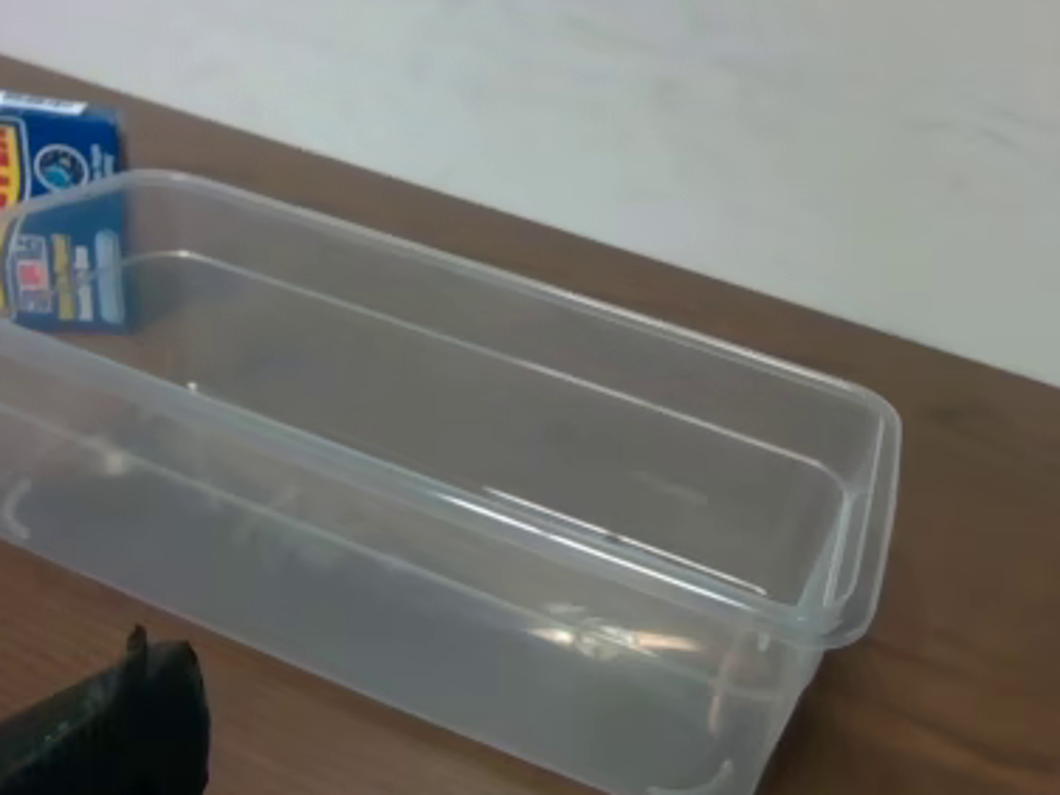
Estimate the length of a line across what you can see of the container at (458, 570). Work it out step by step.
Physical size ≈ 15.3 cm
Edge pixels: (293, 660), (426, 250)
Apparent size = √((426 - 293)² + (660 - 250)²) = 431 px
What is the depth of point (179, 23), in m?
0.71
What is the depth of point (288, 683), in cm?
29.3
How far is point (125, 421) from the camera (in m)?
0.27
